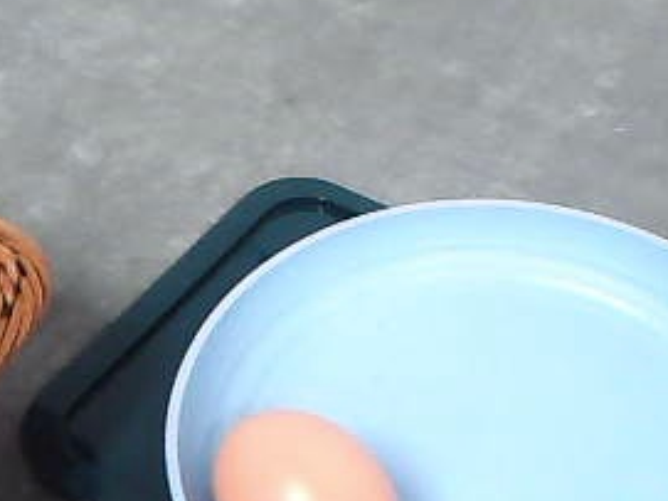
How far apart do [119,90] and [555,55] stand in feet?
0.646

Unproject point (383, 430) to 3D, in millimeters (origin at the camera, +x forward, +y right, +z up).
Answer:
(346, 15, -56)

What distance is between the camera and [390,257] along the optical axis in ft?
1.269

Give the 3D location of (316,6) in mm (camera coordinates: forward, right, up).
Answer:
(550, -8, 116)

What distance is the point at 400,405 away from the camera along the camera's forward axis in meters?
0.353

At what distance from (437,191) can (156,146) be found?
11.7cm

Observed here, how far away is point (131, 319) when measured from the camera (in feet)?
1.259

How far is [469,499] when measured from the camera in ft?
1.075

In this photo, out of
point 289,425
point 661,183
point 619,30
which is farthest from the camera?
point 619,30

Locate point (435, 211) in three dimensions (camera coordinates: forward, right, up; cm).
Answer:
(39.1, 3.5, 1.4)

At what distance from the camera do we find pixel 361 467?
0.961 feet

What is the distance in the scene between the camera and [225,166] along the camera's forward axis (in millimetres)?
459

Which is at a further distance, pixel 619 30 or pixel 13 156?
pixel 619 30

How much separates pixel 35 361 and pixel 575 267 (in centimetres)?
18.8

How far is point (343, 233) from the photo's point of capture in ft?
1.256

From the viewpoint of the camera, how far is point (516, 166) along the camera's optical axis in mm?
460

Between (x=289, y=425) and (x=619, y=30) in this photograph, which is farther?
(x=619, y=30)

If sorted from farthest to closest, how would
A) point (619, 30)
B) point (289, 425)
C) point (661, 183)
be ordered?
point (619, 30) → point (661, 183) → point (289, 425)

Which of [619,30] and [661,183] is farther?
[619,30]

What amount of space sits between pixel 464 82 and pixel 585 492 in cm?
22.9

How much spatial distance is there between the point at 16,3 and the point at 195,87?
4.36 inches

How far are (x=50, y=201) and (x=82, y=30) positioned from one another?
12.0 cm

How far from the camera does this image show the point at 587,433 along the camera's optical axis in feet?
1.133
